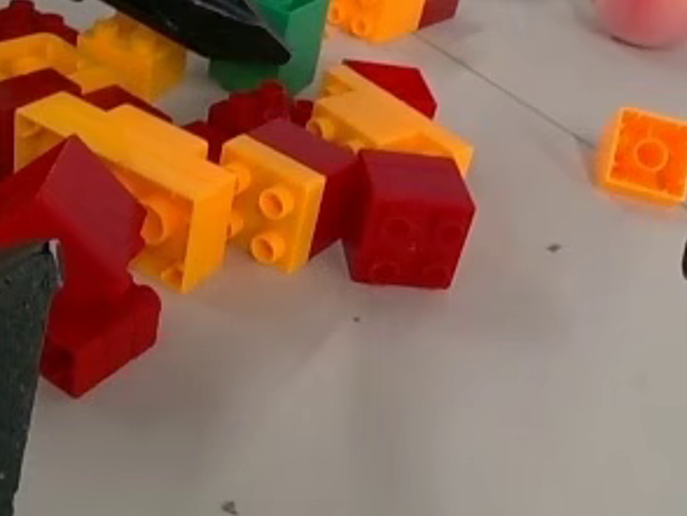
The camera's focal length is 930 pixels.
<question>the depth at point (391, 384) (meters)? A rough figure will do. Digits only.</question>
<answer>0.25</answer>
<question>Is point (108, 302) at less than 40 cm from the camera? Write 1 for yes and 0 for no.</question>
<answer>1</answer>
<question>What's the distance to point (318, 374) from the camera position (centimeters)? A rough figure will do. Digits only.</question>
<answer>24</answer>
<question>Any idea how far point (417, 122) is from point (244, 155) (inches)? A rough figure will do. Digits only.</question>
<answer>3</answer>
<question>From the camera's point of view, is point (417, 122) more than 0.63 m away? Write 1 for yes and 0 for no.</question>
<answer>0</answer>
